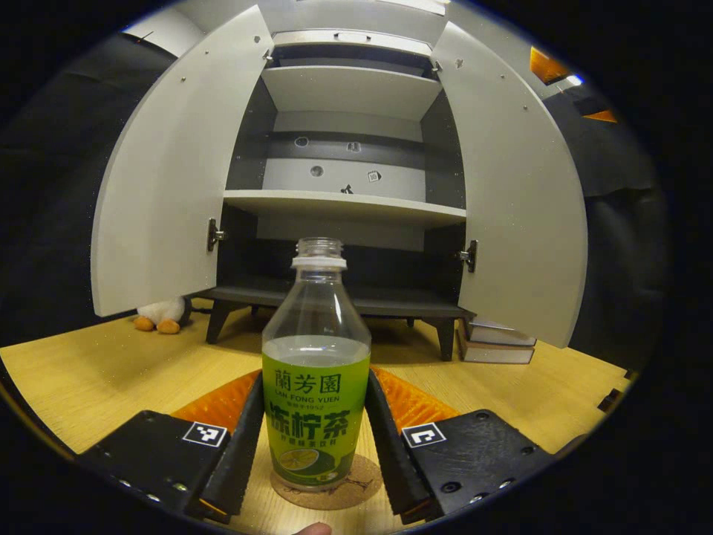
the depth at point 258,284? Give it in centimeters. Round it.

46 centimeters or so.

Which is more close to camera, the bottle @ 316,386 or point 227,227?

The bottle @ 316,386, it seems.

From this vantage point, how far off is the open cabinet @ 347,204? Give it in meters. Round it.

It's roughly 0.41 meters from the lens.

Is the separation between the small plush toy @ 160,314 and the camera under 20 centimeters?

no

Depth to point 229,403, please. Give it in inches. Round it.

Maybe 3 inches.

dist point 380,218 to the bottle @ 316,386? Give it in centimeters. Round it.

I'd say 47 centimeters.

